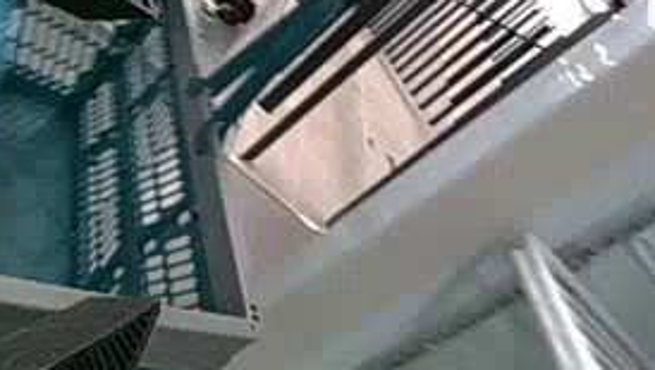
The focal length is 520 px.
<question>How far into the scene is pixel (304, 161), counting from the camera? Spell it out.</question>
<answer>one hundred forty-six centimetres</answer>
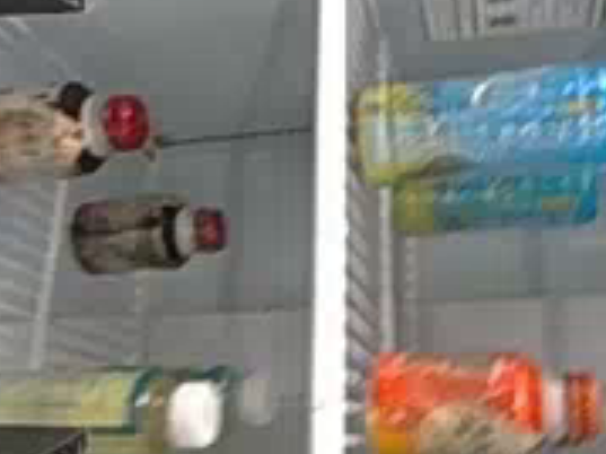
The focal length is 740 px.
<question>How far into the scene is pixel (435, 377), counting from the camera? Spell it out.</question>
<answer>forty-two centimetres</answer>
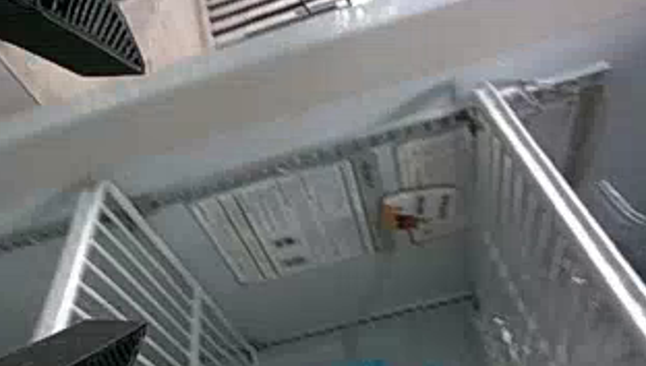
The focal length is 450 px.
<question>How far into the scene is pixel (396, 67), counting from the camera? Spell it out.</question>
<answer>thirty-one centimetres</answer>
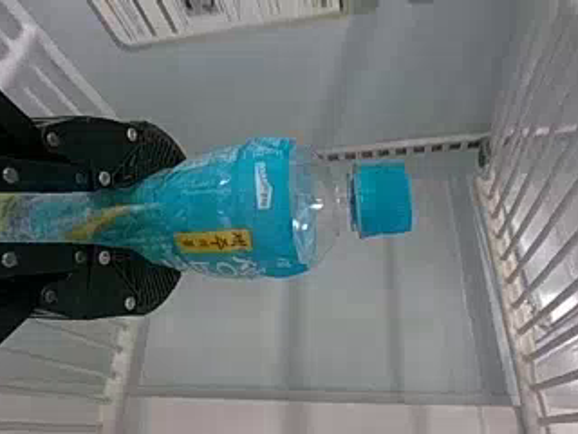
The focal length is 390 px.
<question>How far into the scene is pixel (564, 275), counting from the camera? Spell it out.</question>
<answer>nineteen centimetres</answer>
